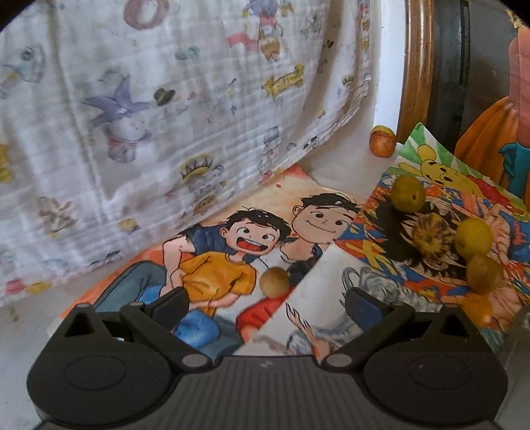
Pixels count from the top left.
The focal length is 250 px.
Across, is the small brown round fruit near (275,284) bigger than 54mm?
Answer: Nope
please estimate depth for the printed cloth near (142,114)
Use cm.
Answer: 15.5
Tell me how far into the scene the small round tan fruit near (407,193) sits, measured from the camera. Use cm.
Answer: 29.4
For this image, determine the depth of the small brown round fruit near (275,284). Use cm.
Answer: 20.4
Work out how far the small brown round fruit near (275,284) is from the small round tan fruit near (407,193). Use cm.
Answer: 22.6
